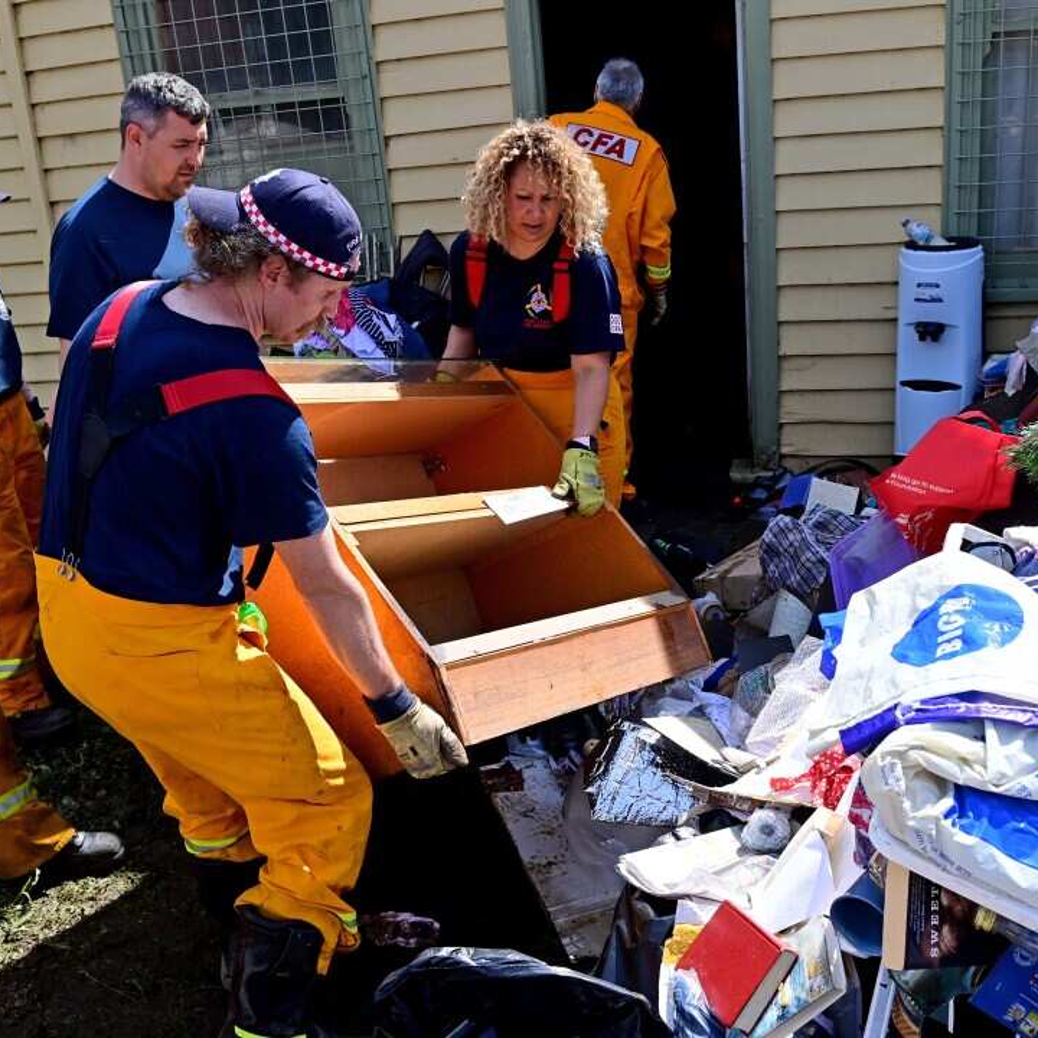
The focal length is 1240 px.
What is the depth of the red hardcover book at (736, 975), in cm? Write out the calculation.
Opposite edges: (775, 936), (714, 1019)
Physical span: about 19.8 cm
Apparent span = sqrt((775 - 714)^2 + (1019 - 936)^2) = 103 px
Distance = focal length * physical span / apparent span = 1240 * 19.8 / 103 = 238.4 cm
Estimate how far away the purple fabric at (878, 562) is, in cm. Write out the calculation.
Opposite edges: (833, 601), (913, 547)
Physical span: about 30.0 cm
Apparent span = sqrt((913 - 833)^2 + (601 - 547)^2) = 97 px
Distance = focal length * physical span / apparent span = 1240 * 30.0 / 97 = 383.5 cm
